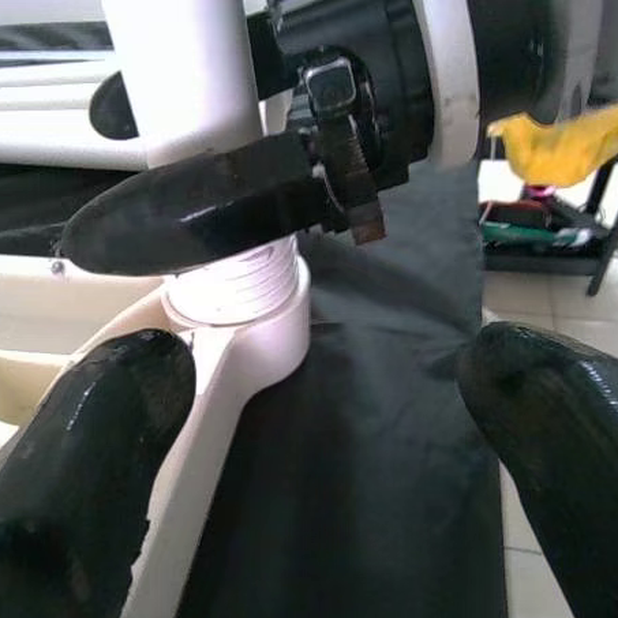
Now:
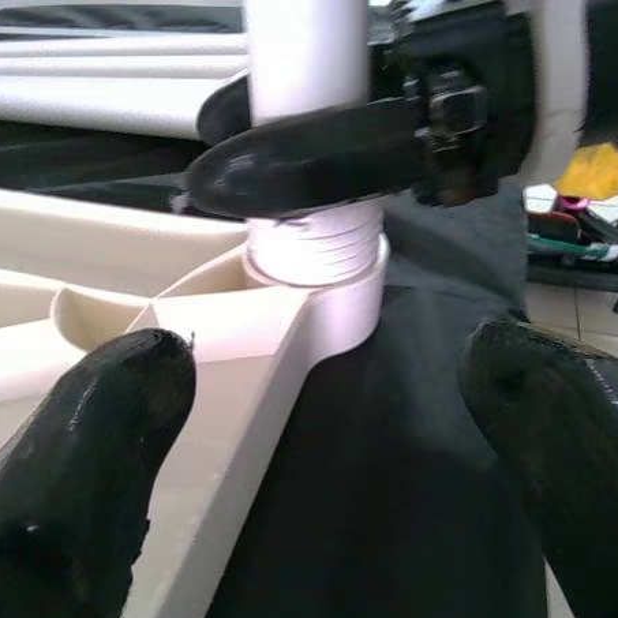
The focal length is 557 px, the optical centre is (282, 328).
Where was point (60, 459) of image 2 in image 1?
on the gripper
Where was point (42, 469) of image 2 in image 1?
on the gripper
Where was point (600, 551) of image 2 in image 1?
on the gripper
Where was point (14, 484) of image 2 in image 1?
on the gripper
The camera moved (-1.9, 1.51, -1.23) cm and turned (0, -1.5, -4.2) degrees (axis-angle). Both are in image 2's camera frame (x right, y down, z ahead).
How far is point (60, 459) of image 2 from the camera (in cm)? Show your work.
In image 1: it moves with the camera, so can't triangulate
Depth by eye ~ 6.3 cm
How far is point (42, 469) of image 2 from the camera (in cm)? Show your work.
In image 1: it moves with the camera, so can't triangulate
Depth by eye ~ 6.1 cm
